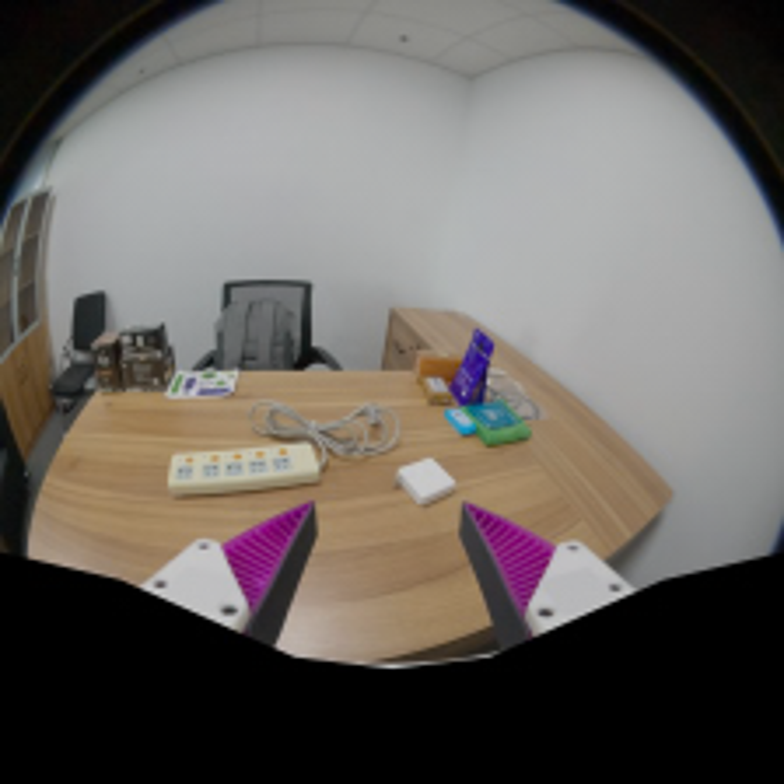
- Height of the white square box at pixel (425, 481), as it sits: 33 mm
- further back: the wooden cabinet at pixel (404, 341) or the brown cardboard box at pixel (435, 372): The wooden cabinet
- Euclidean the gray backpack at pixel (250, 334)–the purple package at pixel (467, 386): 837 mm
